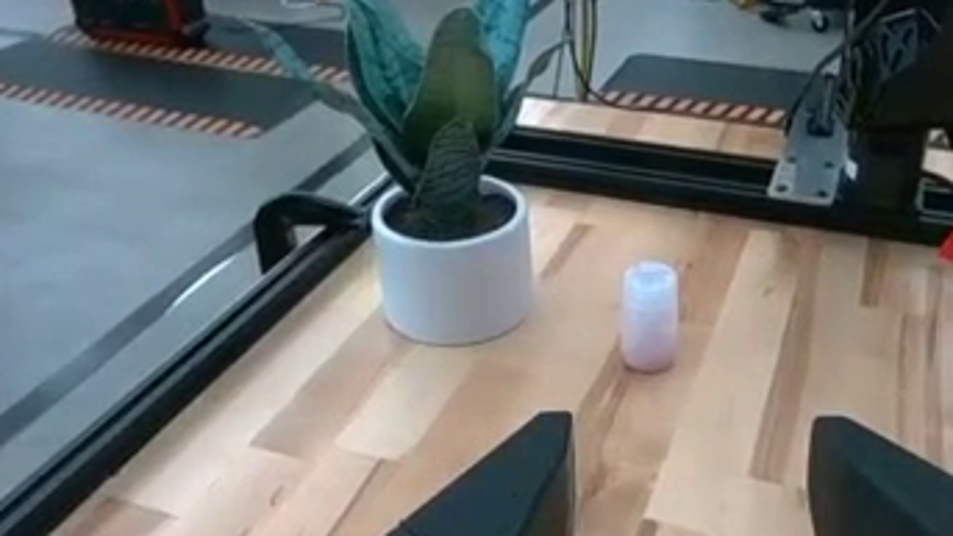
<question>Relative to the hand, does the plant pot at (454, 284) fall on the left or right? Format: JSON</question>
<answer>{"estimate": "left"}</answer>
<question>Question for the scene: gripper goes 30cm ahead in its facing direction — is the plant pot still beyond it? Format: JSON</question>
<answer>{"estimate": true}</answer>
